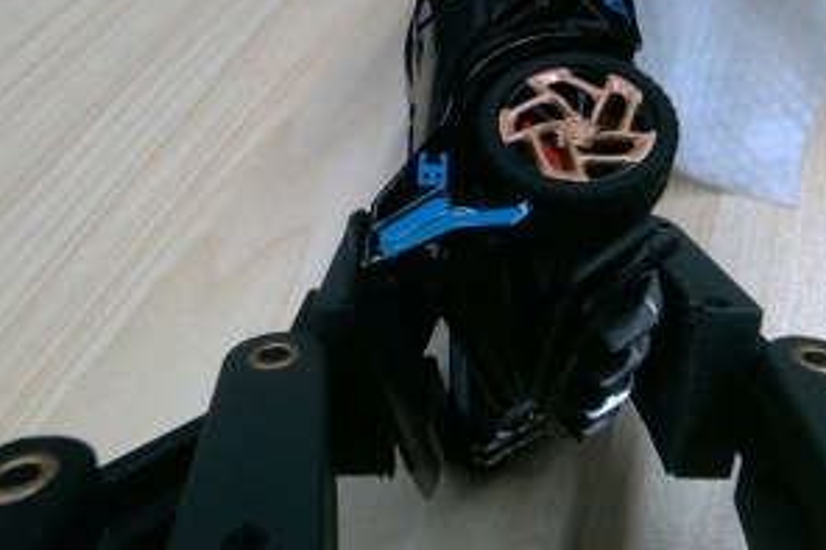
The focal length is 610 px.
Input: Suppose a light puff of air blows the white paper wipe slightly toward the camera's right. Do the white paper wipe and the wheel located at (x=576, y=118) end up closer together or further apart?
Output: further apart
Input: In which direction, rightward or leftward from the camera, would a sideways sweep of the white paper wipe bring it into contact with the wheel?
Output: leftward
